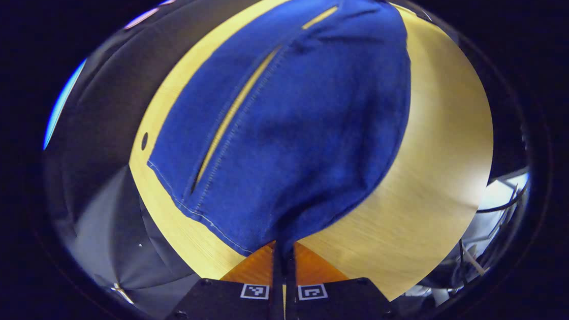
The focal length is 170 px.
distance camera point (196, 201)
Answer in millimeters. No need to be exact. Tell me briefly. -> Its depth is about 180 millimeters.
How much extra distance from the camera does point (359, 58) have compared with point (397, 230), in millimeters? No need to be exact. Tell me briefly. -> It's 32 millimeters farther away.
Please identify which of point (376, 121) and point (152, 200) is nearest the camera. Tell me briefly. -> Point (376, 121) is nearer the lens.
